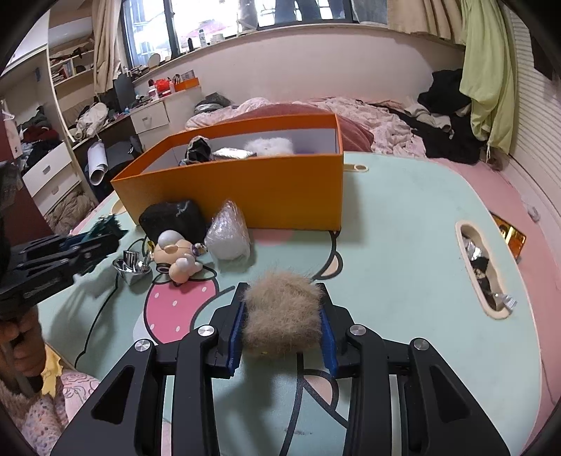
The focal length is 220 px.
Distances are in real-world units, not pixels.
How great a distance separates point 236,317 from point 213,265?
0.304 feet

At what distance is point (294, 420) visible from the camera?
0.088 m

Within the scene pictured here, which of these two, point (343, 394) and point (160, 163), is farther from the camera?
point (160, 163)

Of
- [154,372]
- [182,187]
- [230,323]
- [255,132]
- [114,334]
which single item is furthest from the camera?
[255,132]

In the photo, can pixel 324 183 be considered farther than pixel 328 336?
Yes

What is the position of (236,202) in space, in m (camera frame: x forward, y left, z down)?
(0.173, 0.038, -0.032)

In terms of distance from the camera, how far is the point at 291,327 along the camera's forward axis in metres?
0.090

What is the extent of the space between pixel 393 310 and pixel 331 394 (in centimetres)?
6.7

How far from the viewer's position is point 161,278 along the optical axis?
6.34 inches

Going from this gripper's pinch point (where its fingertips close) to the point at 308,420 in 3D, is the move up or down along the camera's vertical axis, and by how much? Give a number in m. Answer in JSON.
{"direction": "down", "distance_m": 0.061}

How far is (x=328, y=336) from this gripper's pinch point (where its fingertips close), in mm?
56

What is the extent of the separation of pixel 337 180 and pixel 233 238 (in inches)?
3.39

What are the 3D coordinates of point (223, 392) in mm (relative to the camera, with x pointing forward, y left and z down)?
(101, 35, 89)

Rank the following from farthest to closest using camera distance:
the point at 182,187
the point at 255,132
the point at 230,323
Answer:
1. the point at 255,132
2. the point at 182,187
3. the point at 230,323

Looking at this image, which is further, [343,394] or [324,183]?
[324,183]

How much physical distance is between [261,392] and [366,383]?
79mm

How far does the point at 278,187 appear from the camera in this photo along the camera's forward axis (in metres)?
0.155

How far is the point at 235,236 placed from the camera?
158mm

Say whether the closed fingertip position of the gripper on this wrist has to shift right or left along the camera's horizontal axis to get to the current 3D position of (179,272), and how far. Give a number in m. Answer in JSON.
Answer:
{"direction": "left", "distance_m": 0.078}

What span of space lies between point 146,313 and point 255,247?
0.106 metres

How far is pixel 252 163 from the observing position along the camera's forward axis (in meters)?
0.143

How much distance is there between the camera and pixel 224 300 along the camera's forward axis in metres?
0.147

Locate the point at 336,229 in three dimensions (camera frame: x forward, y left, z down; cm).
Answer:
(17.8, -4.5, -1.0)

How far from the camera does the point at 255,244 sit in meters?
0.181

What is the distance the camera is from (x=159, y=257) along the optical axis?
15.2 cm

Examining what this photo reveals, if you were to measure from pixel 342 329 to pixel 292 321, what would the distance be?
2.4 cm

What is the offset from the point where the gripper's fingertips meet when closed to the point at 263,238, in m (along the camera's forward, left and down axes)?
(0.055, 0.018, -0.038)
